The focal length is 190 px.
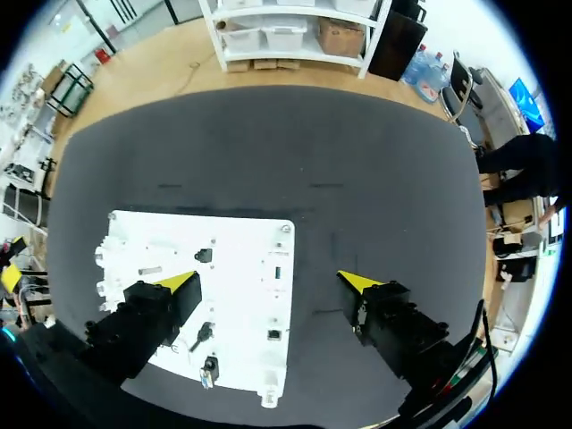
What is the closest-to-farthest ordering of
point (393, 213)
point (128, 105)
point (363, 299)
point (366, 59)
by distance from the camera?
point (363, 299)
point (393, 213)
point (366, 59)
point (128, 105)

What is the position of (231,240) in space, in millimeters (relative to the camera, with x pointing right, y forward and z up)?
(-52, 217, -37)

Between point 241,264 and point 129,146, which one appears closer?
point 241,264

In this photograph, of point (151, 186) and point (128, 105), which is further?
point (128, 105)

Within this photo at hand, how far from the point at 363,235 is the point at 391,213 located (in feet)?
0.184

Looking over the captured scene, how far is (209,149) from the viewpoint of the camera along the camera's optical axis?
25.0 centimetres

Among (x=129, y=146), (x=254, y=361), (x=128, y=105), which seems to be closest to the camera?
(x=254, y=361)

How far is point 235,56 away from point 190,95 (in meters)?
1.110

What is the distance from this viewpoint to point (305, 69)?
42.36 inches

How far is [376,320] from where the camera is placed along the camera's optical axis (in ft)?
0.201

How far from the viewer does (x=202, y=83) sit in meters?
1.088

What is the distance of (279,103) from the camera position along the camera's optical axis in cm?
26.3

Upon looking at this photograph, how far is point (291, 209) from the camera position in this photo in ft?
0.755

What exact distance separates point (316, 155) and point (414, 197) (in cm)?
16.3

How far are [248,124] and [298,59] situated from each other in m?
1.265

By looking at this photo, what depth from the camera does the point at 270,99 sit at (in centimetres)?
26.5

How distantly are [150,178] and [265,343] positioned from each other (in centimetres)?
28.7

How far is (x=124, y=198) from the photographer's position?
24.0 centimetres

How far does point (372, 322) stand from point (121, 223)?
0.329 meters

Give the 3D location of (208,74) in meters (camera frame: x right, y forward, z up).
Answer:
(-0.510, 1.103, 1.022)

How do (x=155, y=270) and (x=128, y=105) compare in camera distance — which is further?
(x=128, y=105)

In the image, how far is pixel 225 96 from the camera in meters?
0.269

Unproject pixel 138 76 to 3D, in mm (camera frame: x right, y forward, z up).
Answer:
(-1403, 1178, 1362)
